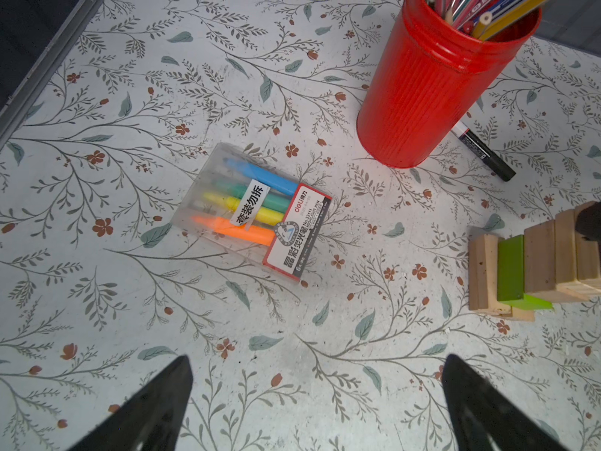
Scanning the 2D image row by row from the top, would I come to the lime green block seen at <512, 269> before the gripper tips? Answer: yes
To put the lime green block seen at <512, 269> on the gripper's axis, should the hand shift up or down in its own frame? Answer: down
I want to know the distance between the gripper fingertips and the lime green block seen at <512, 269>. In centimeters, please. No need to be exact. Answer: 25 centimeters
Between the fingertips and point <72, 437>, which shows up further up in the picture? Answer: the fingertips
